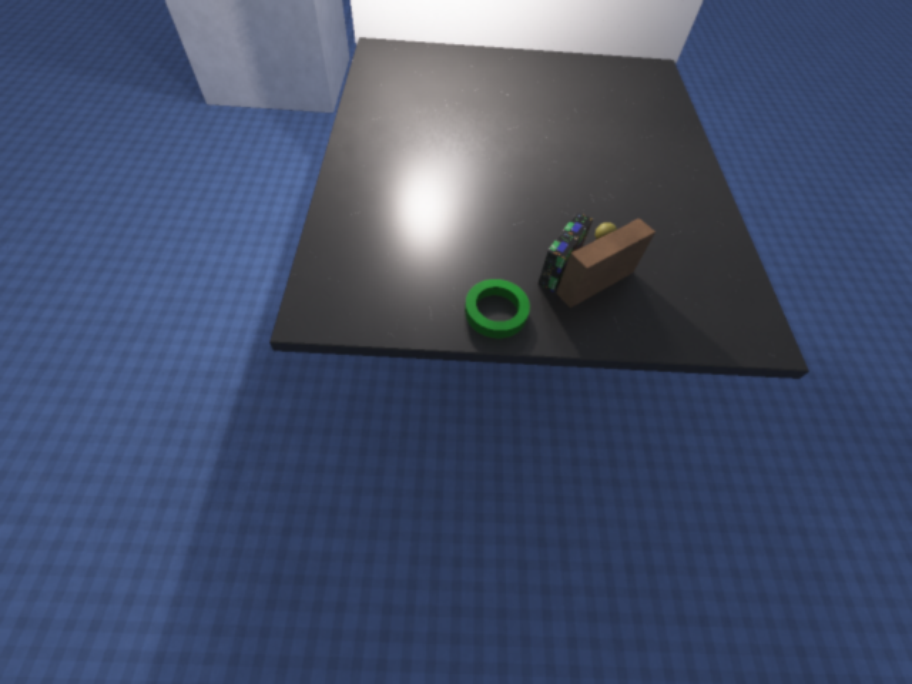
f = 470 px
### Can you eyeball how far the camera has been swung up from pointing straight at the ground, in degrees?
33

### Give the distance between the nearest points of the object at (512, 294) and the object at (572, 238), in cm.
4.9

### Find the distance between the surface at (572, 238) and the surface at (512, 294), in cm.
14.0

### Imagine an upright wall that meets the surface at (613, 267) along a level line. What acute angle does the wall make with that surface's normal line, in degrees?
90

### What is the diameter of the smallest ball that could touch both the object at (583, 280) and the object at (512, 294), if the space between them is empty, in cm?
6.7

